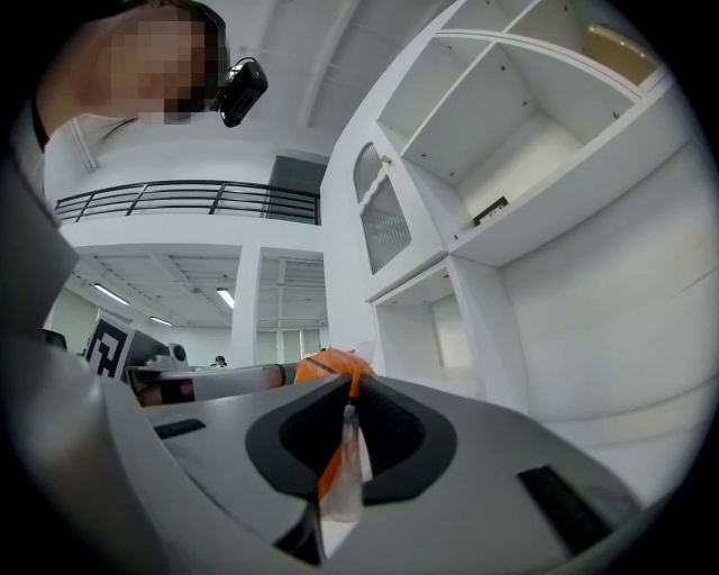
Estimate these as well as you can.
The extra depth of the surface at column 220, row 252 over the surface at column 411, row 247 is 1.35 m.
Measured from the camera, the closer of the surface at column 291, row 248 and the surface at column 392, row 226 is the surface at column 392, row 226.
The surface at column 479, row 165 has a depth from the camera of 0.39 m.
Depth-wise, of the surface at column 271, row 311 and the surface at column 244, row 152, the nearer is the surface at column 244, row 152.
